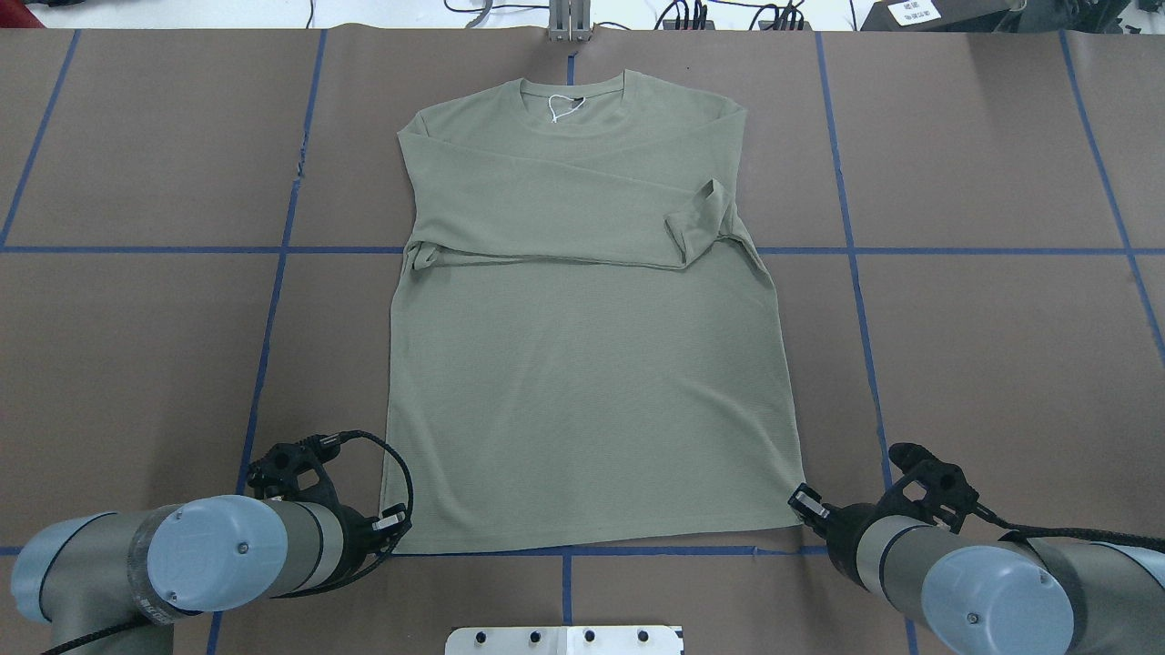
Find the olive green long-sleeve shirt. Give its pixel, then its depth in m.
(626, 375), 0.835 m
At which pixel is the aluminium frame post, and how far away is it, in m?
(569, 20), 0.989 m
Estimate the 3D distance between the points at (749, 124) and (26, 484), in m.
1.070
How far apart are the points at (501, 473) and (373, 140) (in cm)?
54.4
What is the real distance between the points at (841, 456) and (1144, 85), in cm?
83.0
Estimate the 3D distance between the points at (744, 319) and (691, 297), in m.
0.077
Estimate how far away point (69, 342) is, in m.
0.843
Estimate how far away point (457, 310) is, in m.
0.864
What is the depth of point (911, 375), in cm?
83.9
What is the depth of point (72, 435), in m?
0.796
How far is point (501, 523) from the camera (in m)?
0.764
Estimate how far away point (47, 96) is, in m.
0.981
